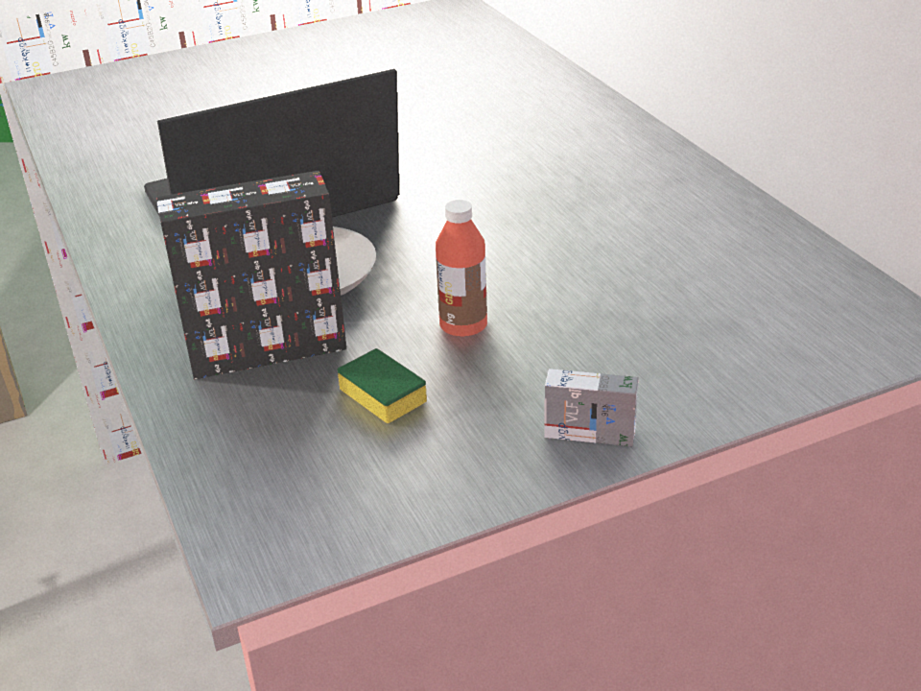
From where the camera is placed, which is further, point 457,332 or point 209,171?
point 209,171

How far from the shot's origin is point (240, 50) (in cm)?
212.4

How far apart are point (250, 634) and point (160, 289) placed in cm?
88.9

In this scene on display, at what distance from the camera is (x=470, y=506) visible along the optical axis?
1.135m

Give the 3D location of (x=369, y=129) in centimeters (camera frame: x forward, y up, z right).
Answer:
(154.5, 28.3, -11.9)

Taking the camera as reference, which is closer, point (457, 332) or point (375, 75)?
point (457, 332)

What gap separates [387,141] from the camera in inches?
61.80

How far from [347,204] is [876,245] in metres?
0.685

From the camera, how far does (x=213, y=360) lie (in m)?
1.310

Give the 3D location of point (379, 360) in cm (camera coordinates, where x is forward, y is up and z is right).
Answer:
(128.4, -1.6, -8.8)

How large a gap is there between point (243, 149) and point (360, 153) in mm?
163

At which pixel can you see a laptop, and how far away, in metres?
(293, 142), 1.505 metres

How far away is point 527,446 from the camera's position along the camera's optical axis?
1203mm

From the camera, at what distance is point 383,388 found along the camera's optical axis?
124.4 cm

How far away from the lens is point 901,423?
80.1 centimetres

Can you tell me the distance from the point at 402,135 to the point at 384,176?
8.92 inches

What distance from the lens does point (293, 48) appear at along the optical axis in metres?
2.122

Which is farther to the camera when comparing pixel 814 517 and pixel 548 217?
pixel 548 217
